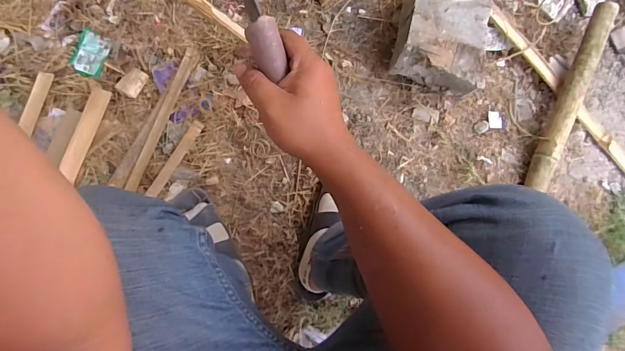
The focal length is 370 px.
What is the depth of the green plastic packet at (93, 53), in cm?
74.0
